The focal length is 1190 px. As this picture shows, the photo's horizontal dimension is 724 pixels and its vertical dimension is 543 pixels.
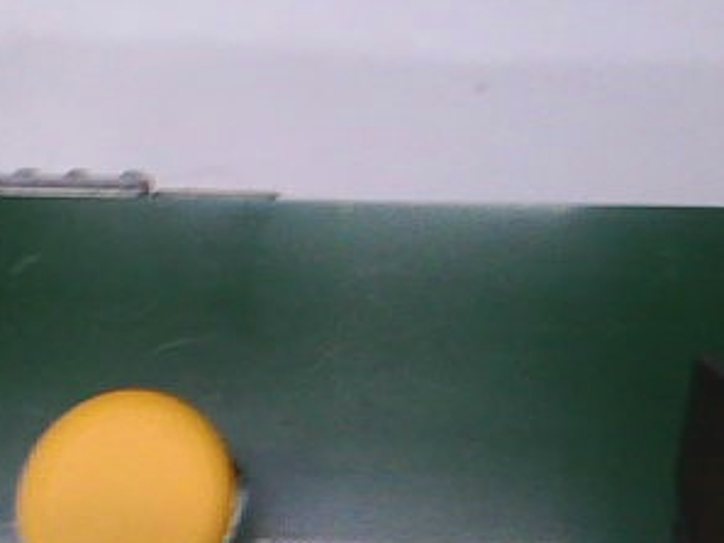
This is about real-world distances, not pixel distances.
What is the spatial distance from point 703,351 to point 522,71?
0.129 metres

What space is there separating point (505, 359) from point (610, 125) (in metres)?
0.124

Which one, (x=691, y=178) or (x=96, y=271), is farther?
(x=691, y=178)

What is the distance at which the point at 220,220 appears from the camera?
0.986ft

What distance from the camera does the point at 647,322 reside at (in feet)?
0.985

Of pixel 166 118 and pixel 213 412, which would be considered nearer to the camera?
pixel 213 412

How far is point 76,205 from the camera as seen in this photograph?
0.299m

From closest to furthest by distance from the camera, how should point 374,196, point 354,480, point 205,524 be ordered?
1. point 205,524
2. point 354,480
3. point 374,196

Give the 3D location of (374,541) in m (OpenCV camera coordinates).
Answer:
(0.003, 0.062, 0.283)

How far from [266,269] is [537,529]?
88 millimetres

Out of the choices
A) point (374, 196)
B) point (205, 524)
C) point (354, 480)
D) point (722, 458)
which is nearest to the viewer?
point (722, 458)

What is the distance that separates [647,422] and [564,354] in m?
0.025

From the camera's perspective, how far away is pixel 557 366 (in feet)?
0.973

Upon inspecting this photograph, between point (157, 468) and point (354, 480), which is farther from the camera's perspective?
point (354, 480)

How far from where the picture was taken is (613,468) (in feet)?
0.954

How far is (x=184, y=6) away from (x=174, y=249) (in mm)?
127

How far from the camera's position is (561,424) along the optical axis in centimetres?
29.3

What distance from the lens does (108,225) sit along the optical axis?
298 millimetres

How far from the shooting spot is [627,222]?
30.6 centimetres

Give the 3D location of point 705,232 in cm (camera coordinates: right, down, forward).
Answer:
(8.6, -1.0, 30.7)

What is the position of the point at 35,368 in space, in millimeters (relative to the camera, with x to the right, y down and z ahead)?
(-79, 24, 289)

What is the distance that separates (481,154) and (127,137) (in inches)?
4.47

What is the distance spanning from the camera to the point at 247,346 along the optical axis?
29.3 cm
